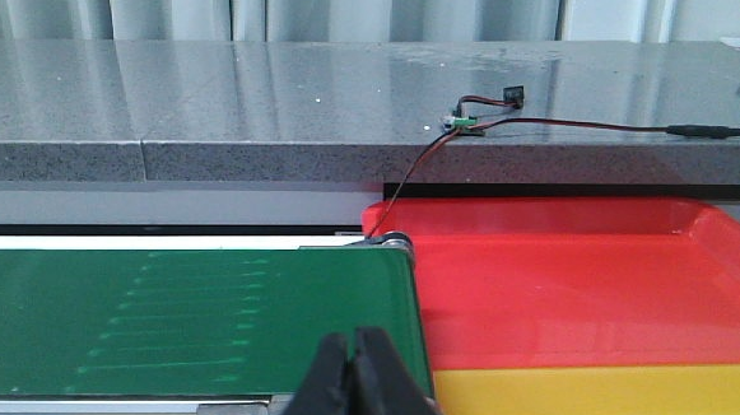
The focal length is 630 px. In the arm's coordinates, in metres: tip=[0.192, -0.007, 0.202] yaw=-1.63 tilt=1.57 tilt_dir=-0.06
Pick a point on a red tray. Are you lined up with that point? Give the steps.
Red tray: at (557, 288)
Where the gripper would land if lowered straight down: below the picture
Error right in the picture: about 0.156 m
Error up in the picture: about 0.353 m
Picture right, in the arm's axes = (cos(yaw), sin(yaw)) = (cos(-1.63), sin(-1.63)) = (-0.059, -0.998)
Picture up, in the arm's axes = (-sin(yaw), cos(yaw)) = (0.998, -0.059)
Move = error right * picture right + error up * picture up = 0.156 * (-0.059, -0.998) + 0.353 * (0.998, -0.059) = (0.343, -0.177) m
New position = tip + move = (0.192, -0.007) + (0.343, -0.177) = (0.535, -0.184) m
Distance to move = sqrt(0.343^2 + (-0.177)^2) = 0.386 m
Lined up (within 0.02 m)? 0.386 >= 0.02, so no
